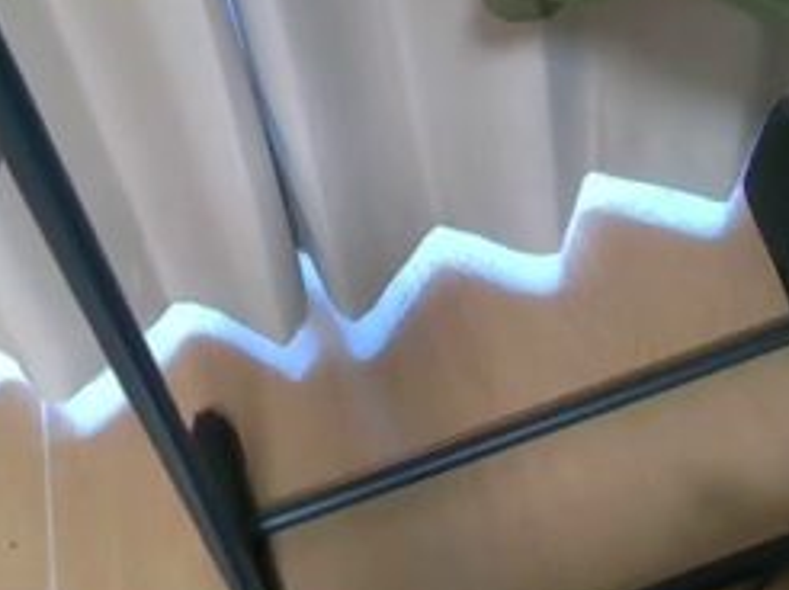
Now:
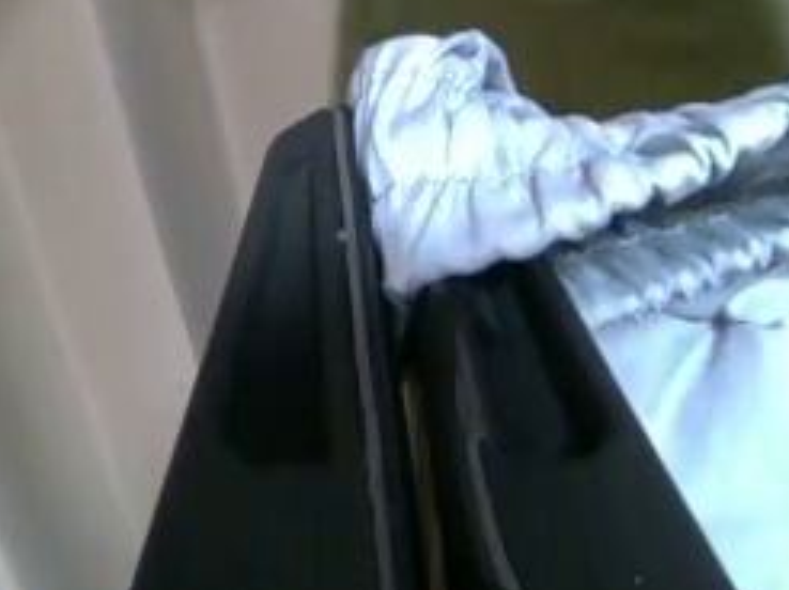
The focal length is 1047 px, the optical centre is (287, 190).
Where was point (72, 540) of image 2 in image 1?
out of view
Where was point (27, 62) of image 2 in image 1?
out of view
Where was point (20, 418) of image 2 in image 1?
out of view
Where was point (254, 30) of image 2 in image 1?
out of view
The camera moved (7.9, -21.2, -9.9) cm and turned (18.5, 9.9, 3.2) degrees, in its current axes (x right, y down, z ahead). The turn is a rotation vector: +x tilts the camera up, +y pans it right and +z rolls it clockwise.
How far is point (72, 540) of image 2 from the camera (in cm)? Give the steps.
Match in image 1: out of view, so can't triangulate
Estimated depth ≈ 75.2 cm
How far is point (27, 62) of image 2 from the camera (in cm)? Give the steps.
Match in image 1: out of view, so can't triangulate
Estimated depth ≈ 59.0 cm
